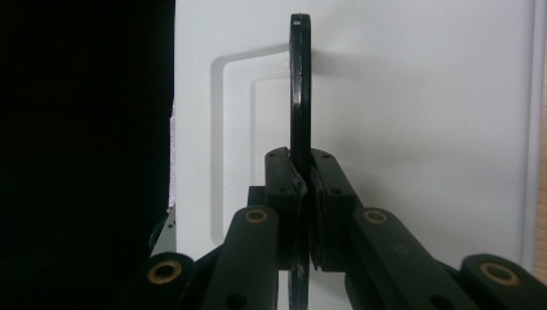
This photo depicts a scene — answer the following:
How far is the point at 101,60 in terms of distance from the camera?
871 millimetres

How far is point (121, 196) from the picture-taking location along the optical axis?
97.8 cm

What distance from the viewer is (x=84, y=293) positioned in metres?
0.912

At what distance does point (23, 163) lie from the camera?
78.2 cm

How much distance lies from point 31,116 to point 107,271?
0.552 meters

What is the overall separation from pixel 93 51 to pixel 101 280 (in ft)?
2.472

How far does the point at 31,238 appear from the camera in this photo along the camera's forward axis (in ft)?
2.666

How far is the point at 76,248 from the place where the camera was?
2.920ft

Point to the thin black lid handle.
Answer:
(299, 91)

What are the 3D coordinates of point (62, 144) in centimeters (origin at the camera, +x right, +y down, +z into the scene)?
(-63.4, -3.2, 83.8)

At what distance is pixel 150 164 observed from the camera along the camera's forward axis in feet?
3.405

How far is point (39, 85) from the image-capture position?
77.9 cm

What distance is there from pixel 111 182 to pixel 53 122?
25.2 centimetres

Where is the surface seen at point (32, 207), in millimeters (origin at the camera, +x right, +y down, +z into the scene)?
(-698, 153, 809)

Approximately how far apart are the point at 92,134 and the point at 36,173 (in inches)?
7.10
